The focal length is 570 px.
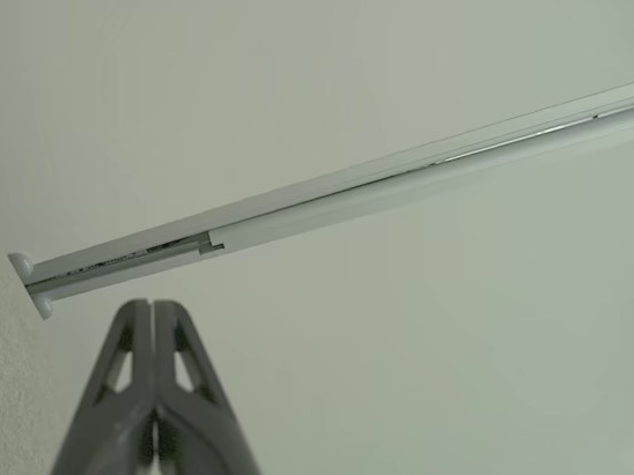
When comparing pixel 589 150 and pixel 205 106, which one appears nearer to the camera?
pixel 205 106

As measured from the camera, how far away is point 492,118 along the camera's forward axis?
76.5 cm

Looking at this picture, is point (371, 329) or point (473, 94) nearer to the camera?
point (473, 94)

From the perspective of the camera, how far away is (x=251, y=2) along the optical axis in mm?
637

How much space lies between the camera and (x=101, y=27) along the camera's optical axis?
60.5cm

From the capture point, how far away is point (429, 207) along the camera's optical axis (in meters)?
0.798

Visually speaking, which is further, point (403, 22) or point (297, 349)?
point (297, 349)

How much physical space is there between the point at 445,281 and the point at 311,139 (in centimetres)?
28.8

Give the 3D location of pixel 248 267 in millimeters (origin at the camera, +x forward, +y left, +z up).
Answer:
(776, 93, -41)

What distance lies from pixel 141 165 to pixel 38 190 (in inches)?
5.35

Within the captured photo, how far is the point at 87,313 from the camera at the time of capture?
29.64 inches

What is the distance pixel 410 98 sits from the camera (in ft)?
2.392

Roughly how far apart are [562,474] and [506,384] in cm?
23.9

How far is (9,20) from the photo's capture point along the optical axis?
0.576 m

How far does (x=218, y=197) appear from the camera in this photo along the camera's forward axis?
2.374 ft

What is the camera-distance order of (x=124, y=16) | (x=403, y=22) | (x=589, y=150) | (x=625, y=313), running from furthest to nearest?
(x=625, y=313) → (x=589, y=150) → (x=403, y=22) → (x=124, y=16)

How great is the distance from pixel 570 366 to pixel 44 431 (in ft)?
2.692

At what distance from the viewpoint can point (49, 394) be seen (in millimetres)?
338

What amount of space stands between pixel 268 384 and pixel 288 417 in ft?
0.233

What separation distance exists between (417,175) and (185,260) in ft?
1.029

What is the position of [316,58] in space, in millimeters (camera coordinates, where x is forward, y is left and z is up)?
(681, 3, 204)

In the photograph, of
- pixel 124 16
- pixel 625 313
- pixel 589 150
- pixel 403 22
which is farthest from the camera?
pixel 625 313

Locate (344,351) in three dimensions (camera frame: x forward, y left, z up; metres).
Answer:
(0.870, -0.038, -0.171)
